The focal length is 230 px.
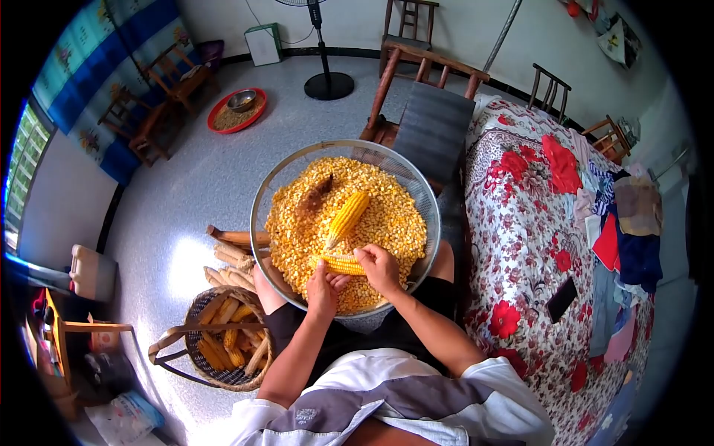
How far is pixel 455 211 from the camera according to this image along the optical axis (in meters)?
1.097

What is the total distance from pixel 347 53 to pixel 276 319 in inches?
77.66

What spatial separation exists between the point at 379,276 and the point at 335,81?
61.28 inches

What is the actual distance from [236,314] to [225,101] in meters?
1.545

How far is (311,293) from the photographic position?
47.9 cm

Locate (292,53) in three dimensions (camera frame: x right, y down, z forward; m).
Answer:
(-0.592, -1.622, 1.657)

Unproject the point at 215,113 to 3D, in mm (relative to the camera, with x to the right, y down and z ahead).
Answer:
(-1061, -852, 1352)

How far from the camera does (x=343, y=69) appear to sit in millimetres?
1566

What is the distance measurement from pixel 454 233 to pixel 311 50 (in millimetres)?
1921

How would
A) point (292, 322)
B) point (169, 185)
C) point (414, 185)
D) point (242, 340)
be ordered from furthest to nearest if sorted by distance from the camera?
1. point (169, 185)
2. point (242, 340)
3. point (414, 185)
4. point (292, 322)

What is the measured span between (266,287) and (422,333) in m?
0.390

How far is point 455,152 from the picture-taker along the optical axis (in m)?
0.747

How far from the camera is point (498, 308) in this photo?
52.9cm

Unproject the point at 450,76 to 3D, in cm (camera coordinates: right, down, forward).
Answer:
(85.0, -133.3, 159.9)

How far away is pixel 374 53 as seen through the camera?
1464 mm

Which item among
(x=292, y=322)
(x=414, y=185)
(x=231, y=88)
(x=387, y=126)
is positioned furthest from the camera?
(x=231, y=88)

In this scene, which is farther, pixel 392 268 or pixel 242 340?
pixel 242 340

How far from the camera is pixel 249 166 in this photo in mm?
1200

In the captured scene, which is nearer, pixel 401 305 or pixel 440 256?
pixel 401 305

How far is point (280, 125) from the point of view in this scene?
132.4 cm

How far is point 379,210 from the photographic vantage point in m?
0.636

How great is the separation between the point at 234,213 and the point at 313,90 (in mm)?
1046

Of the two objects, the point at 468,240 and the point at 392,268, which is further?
the point at 468,240
